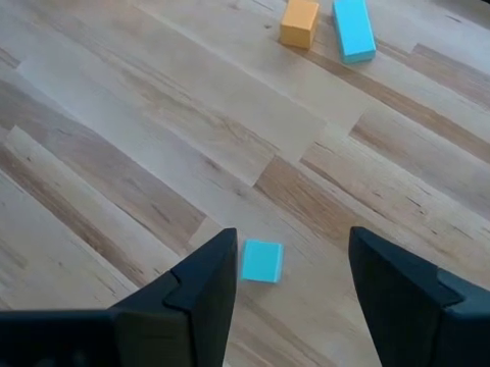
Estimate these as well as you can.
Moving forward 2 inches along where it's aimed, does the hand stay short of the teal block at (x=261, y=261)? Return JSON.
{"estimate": true}
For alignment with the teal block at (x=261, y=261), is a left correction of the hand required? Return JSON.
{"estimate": true}
